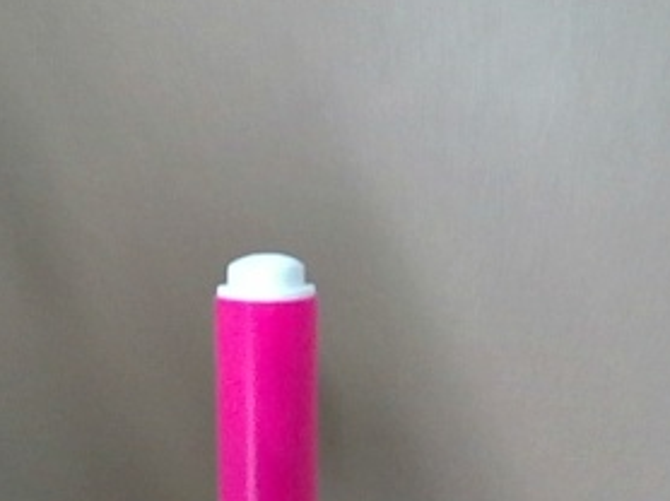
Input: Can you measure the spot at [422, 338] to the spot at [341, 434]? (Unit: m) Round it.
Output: Approximately 0.04 metres
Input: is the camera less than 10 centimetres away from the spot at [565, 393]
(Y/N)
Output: N
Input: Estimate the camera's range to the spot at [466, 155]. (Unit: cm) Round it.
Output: Approximately 27 centimetres
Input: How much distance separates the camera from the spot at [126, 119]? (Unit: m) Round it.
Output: Approximately 0.28 metres
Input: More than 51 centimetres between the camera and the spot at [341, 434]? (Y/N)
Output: N
